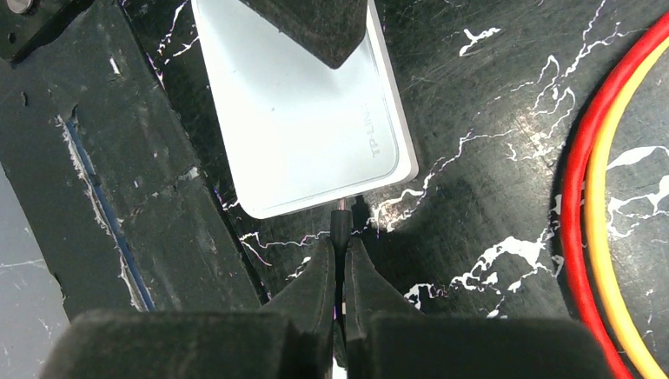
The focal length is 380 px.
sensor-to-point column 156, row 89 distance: 20 cm
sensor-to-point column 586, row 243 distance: 13 cm
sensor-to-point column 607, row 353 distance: 12 cm
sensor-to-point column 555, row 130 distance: 13 cm
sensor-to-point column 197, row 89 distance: 18 cm
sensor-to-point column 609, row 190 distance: 13 cm
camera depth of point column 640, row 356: 12 cm
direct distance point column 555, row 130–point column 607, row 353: 8 cm
